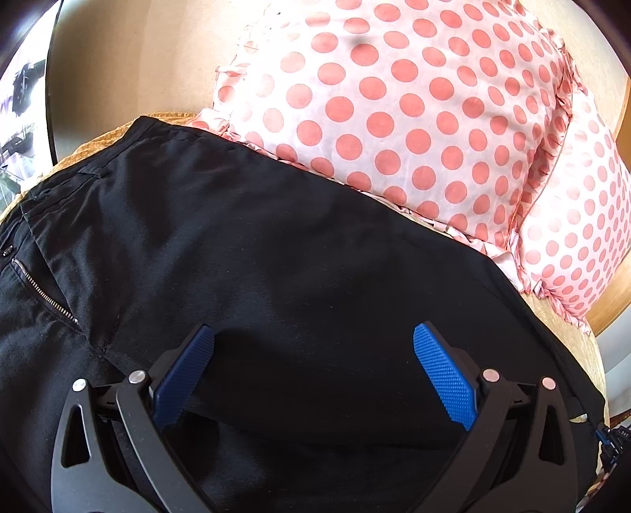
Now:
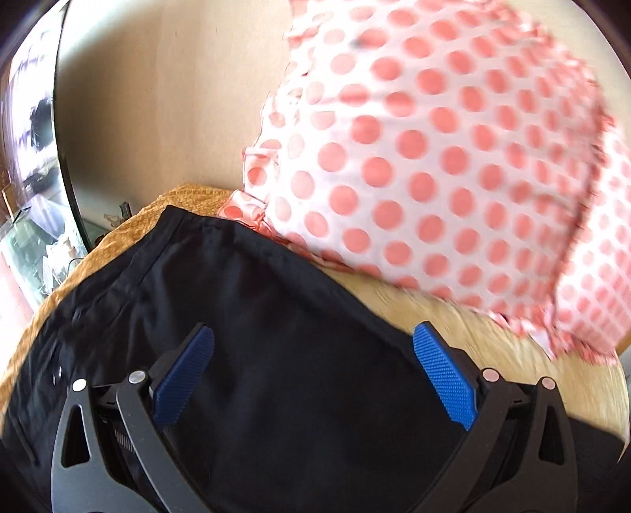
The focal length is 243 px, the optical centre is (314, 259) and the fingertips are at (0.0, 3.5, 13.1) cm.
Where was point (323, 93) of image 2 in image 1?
[295, 20]
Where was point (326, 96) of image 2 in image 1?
[297, 21]
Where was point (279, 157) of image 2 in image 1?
[248, 74]
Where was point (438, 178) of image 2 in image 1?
[390, 87]
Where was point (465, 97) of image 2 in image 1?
[418, 26]
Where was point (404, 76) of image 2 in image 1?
[365, 7]
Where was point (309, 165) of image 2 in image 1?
[275, 81]
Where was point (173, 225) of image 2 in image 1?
[143, 128]
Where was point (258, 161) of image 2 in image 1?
[228, 80]
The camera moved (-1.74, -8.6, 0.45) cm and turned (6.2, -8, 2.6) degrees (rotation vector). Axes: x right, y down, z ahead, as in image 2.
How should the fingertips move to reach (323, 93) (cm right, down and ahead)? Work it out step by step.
In image 1: (295, 20)
Lens distortion: too large to triangulate
Estimated depth ≈ 19.7 cm
Right of the camera ≈ 0.9 cm
Down from the camera ≈ -16.1 cm
Offset = (right, down, depth) − fingertips = (0.9, -16.1, 19.7) − (0.0, 3.5, 13.1) = (0.9, -19.6, 6.6) cm
If I closed now, would that point be between the fingertips? no
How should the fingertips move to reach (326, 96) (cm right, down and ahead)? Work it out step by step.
In image 1: (297, 21)
Lens distortion: too large to triangulate
Estimated depth ≈ 19.6 cm
Right of the camera ≈ 1.1 cm
Down from the camera ≈ -15.6 cm
Offset = (right, down, depth) − fingertips = (1.1, -15.6, 19.6) − (0.0, 3.5, 13.1) = (1.1, -19.1, 6.5) cm
If I closed now, would that point be between the fingertips? no
